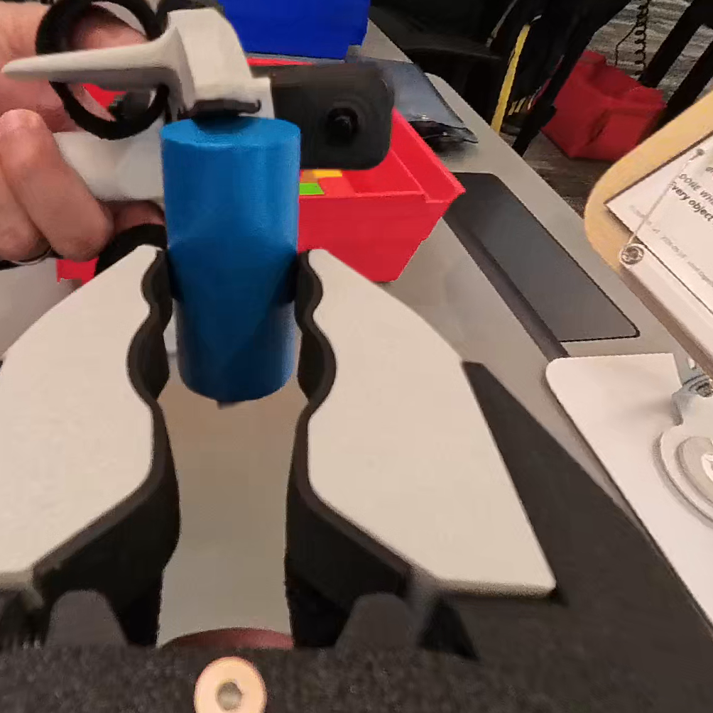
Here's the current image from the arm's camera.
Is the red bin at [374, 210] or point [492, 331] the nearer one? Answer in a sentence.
Of the red bin at [374, 210] and point [492, 331], the shallower in depth is the red bin at [374, 210].
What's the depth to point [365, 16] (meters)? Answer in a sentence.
Seen from the camera, point [365, 16] lies at a depth of 0.811 m.
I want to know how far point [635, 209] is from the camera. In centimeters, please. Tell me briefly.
The camera sees point [635, 209] at a depth of 40.5 cm.
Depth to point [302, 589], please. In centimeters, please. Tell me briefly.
Point [302, 589] lies at roughly 31.8 cm from the camera.
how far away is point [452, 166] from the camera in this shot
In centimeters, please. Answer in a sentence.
Relative to the camera, point [452, 166] sits at a depth of 69.2 cm.
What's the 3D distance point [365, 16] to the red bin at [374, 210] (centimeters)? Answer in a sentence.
In the real scene, point [365, 16] and the red bin at [374, 210] are separated by 55.6 cm, point to point.
